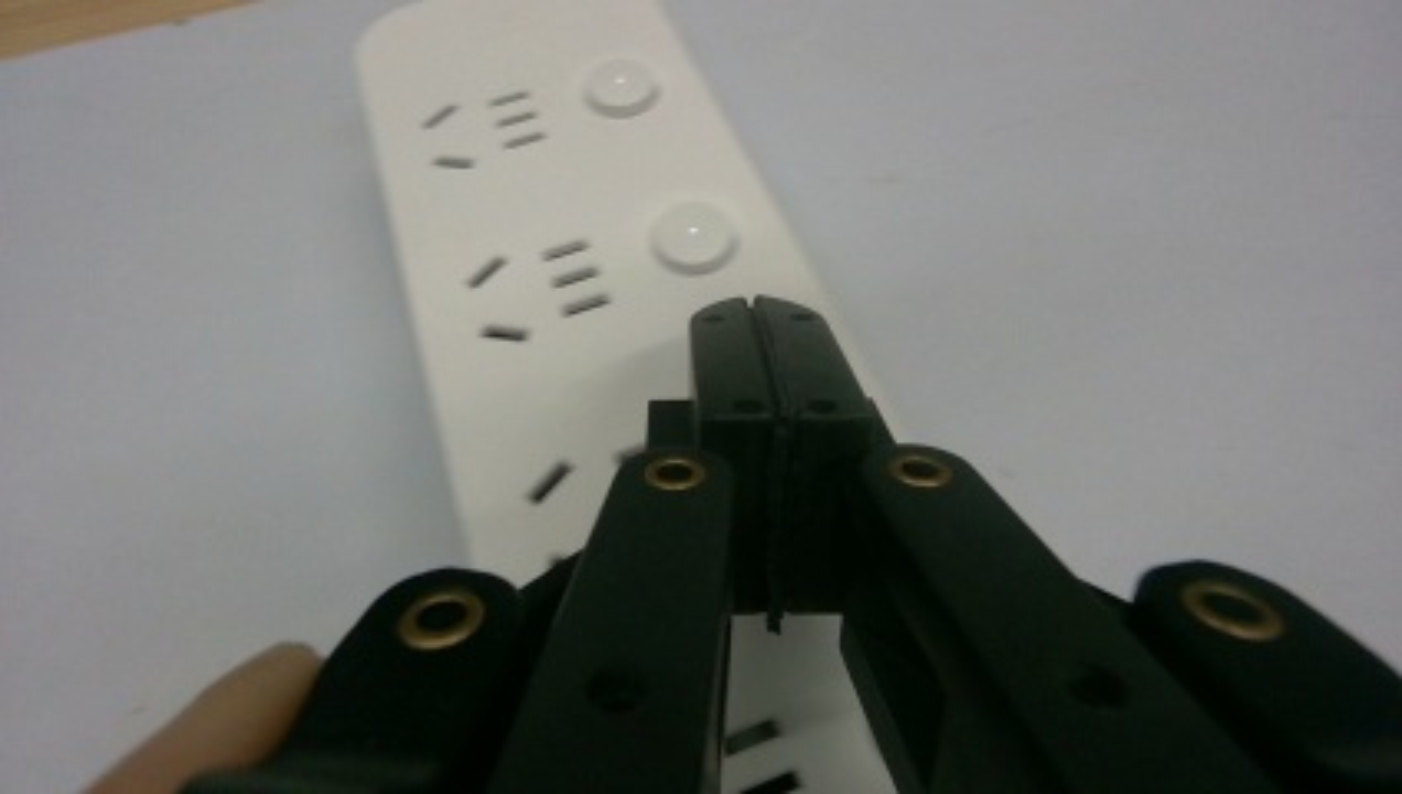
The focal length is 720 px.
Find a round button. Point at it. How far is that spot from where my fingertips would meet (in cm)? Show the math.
Where the fingertips would meet: pixel (765, 410), depth ≈ 11.2 cm
Round button: pixel (692, 236), depth ≈ 13.3 cm
Ahead = object depth − fingertip depth = 13.3 − 11.2 = 2.1 cm
Right of the fingertips ≈ -1.1 cm
Down from the fingertips ≈ -3.2 cm
Distance = √(ahead² + right² + down²) = √(2.1² + (-1.1)² + (-3.2)²) = 4.0 cm
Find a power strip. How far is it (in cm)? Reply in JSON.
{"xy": [497, 200], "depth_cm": 14.1}
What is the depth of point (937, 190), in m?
0.180
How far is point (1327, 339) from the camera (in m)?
0.157
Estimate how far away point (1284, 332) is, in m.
0.158
